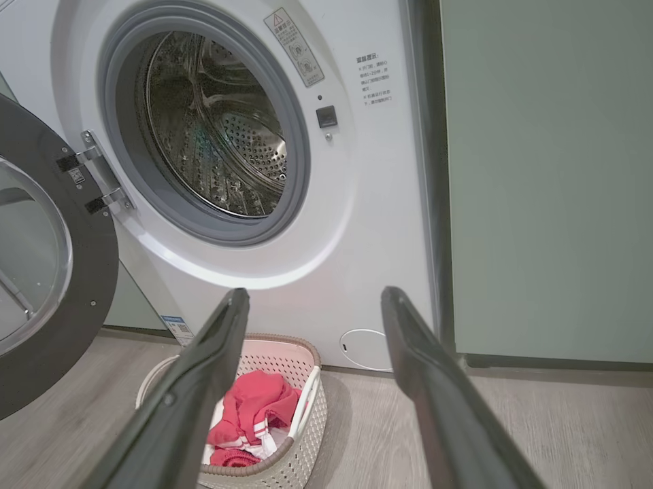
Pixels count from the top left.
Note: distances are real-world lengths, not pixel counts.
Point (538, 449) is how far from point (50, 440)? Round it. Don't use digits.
one hundred one centimetres
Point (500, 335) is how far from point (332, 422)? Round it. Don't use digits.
thirty-three centimetres
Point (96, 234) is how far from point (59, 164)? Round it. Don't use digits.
twelve centimetres
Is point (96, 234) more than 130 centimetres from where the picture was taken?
nope
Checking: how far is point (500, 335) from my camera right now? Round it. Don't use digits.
fifty-two centimetres
